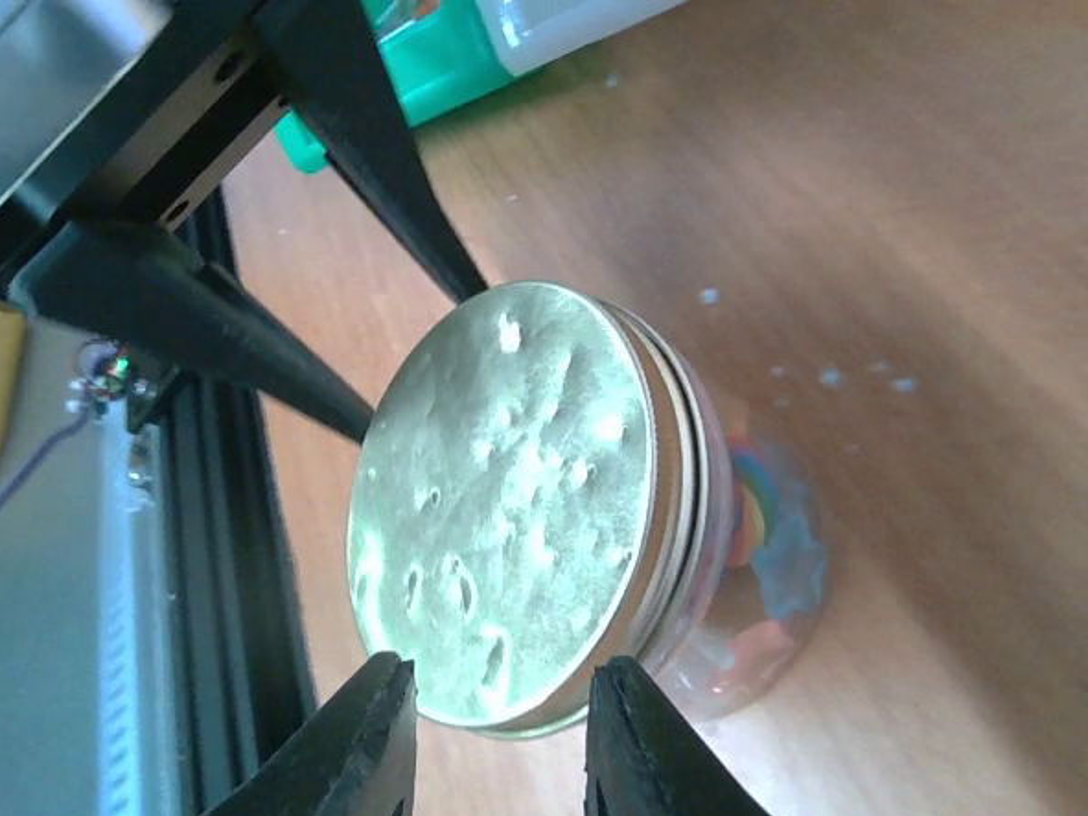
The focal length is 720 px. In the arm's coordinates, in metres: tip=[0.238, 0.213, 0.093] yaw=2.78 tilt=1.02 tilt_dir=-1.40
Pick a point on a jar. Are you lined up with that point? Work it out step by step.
Jar: pixel (766, 610)
Going straight down, the gripper lands at: (558, 699)
Error right in the image: about 0.010 m
Error up in the image: about 0.018 m
Image right, in the arm's axes = (cos(yaw), sin(yaw)) = (cos(2.78), sin(2.78)) = (-0.935, 0.354)
Image up, in the arm's axes = (-sin(yaw), cos(yaw)) = (-0.354, -0.935)
Move = error right * image right + error up * image up = 0.010 * (-0.935, 0.354) + 0.018 * (-0.354, -0.935) = (-0.016, -0.013) m
Target = tip + move = (0.238, 0.213) + (-0.016, -0.013) = (0.222, 0.200) m
Length of the move = sqrt((-0.016)^2 + (-0.013)^2) = 0.021 m
Lined up (within 0.02 m)? 0.021 >= 0.02, so no
